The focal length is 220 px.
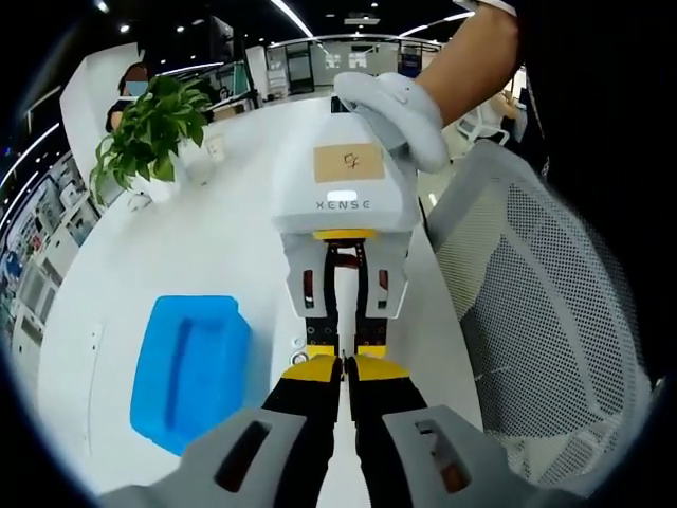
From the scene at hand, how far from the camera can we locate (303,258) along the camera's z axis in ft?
0.476

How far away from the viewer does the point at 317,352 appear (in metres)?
0.150

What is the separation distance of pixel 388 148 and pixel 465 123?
91.30 inches

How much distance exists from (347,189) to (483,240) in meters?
0.249

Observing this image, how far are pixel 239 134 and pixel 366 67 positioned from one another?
5.332 meters

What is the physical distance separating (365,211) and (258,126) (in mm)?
1042

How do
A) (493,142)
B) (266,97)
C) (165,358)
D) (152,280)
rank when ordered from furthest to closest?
(266,97) > (152,280) > (493,142) > (165,358)

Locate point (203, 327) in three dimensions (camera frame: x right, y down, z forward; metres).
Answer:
(-0.170, 0.089, 0.223)

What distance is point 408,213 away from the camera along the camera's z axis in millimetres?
78

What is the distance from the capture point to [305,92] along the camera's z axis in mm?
4540

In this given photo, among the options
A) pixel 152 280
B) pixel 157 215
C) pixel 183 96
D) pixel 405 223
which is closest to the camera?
pixel 405 223

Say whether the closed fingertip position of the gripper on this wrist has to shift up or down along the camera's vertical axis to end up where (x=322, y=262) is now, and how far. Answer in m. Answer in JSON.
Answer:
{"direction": "up", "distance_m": 0.053}

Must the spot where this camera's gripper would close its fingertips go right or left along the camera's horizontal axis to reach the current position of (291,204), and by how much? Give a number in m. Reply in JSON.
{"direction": "left", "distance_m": 0.022}

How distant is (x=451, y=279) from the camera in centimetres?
29.6

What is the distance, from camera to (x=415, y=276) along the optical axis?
26.1cm

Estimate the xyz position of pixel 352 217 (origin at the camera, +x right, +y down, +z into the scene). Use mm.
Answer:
(3, -13, 76)

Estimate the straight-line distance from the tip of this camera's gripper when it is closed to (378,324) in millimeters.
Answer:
40

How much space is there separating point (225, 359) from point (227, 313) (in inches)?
2.23

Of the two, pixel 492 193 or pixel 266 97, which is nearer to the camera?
pixel 492 193

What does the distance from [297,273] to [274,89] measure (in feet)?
19.981

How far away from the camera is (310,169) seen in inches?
2.96

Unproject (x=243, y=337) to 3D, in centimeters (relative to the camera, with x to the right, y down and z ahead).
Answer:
(-10.3, 8.6, 20.4)

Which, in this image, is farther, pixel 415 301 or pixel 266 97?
pixel 266 97

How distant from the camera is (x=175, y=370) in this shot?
18.0 cm

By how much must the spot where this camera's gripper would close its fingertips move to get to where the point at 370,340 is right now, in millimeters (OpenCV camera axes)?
(16, 2, 32)

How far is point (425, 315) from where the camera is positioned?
226mm
